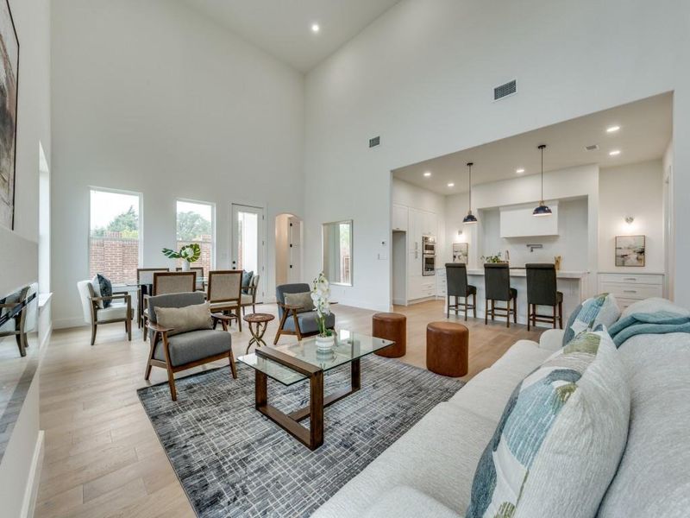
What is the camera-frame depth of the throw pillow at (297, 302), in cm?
390.2
